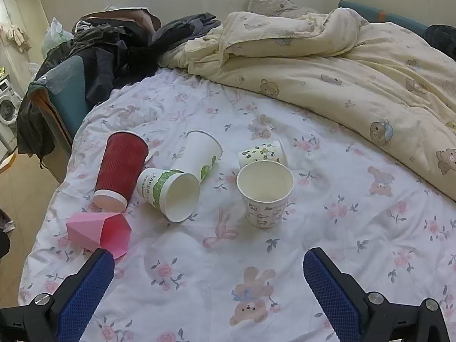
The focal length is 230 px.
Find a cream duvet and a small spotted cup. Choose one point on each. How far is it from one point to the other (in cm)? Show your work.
Cream duvet: at (367, 78), depth ≈ 42.4 cm
Small spotted cup: at (263, 153), depth ≈ 33.6 cm
Gap across the image ≈ 38.0 cm
Depth gap = 42.4 − 33.6 = 8.8 cm
Total distance = √(gap across the image² + depth gap²) = √(38.0² + 8.8²) = 39.0 cm
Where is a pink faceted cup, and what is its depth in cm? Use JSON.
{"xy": [99, 231], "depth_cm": 27.5}
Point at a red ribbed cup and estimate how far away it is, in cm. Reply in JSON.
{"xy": [120, 169], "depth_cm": 36.9}
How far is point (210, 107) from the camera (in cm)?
56.4
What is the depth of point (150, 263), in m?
0.303
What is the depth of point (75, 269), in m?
0.302
